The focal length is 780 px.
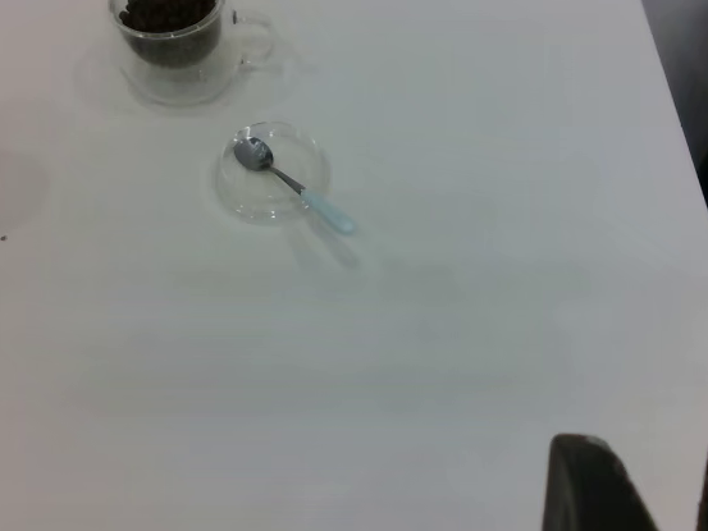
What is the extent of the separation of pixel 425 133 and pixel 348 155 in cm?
6.3

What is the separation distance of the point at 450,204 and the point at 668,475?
0.232 m

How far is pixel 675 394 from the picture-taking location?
0.492 meters

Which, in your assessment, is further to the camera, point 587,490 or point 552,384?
point 552,384

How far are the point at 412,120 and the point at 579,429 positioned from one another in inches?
10.59

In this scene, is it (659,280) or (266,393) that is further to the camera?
(659,280)

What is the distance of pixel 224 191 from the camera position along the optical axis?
0.578 m

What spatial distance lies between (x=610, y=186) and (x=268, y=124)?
0.263 m

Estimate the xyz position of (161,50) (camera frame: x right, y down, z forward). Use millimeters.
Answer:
(-143, -161, 588)

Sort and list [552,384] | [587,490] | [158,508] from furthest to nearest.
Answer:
[552,384] → [158,508] → [587,490]

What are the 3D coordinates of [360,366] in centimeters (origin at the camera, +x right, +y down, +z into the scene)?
(0.4, 6.6, 50.3)

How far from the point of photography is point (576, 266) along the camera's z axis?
543 mm

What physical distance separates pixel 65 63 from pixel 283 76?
179mm

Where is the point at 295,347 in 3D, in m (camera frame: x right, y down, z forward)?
(-0.039, 0.054, 0.510)

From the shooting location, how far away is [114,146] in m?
0.599

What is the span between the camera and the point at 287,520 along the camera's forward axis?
1.477 ft

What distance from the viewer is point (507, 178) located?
584mm

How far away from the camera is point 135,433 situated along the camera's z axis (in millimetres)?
478

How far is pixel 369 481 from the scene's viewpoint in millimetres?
463

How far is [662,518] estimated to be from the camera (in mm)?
451

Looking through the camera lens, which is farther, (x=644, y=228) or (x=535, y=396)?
(x=644, y=228)

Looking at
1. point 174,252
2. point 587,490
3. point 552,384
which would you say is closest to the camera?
point 587,490

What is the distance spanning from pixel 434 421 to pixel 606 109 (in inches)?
11.77
